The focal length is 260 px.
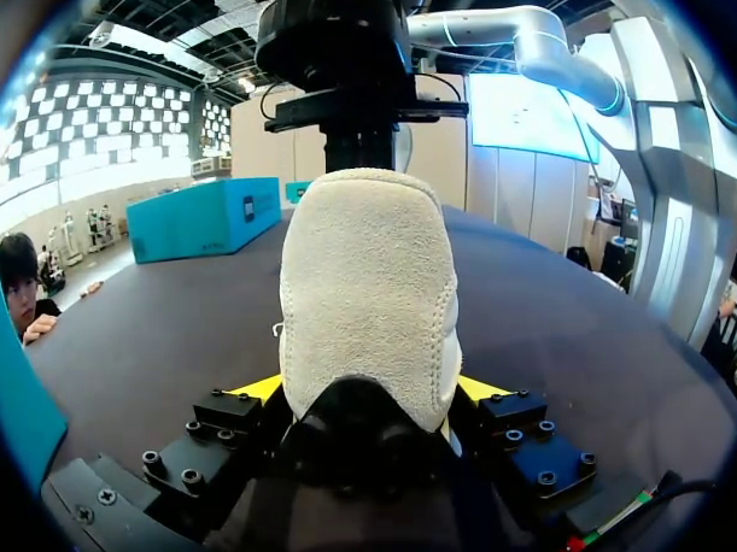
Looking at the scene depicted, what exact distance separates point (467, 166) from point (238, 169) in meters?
2.295

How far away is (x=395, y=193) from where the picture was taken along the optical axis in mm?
76

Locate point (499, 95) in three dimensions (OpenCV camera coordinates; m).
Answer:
(1.009, -1.406, 1.413)

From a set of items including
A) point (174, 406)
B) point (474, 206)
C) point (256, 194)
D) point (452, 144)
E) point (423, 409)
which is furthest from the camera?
point (474, 206)

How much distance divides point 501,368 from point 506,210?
2.475m

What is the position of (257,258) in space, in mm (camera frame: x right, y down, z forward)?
(-187, -30, 401)

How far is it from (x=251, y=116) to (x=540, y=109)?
2.656 m

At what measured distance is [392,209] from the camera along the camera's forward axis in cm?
7.5

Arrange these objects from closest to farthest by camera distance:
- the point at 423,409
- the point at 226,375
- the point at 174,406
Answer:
1. the point at 423,409
2. the point at 174,406
3. the point at 226,375

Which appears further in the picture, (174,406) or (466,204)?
(466,204)

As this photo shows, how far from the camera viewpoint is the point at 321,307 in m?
0.076

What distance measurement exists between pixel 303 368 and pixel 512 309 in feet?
0.759

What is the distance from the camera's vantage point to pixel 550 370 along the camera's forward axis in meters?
0.145

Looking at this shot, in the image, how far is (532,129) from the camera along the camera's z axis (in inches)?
53.80

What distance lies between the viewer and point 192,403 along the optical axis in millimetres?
123

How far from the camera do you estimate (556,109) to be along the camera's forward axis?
116.9cm

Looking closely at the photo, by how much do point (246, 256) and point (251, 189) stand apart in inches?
7.26

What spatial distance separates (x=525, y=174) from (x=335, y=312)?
8.747 feet

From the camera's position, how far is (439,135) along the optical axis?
190.7cm

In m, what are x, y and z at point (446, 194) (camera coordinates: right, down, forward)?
(0.691, -0.723, 2.105)

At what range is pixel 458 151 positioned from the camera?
1930mm

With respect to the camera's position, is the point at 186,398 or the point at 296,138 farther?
the point at 296,138

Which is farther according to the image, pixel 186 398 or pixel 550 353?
pixel 550 353
